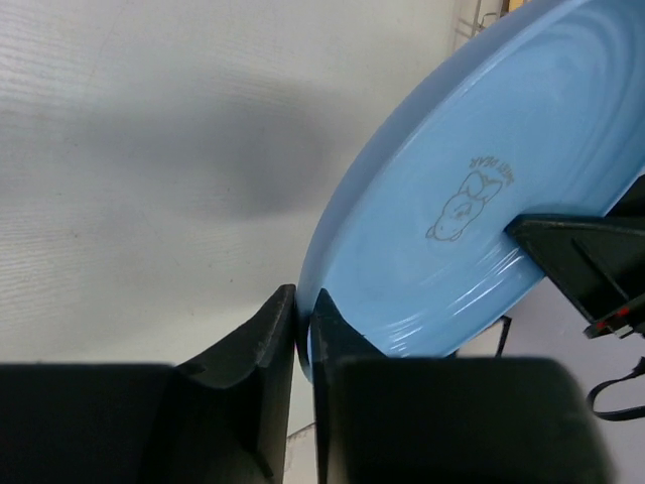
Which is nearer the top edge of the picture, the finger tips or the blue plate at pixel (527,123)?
The blue plate at pixel (527,123)
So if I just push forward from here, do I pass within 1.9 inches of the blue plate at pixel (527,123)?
No
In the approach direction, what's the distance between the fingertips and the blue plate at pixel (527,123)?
2.4 inches
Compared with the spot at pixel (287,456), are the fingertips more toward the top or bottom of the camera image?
Top
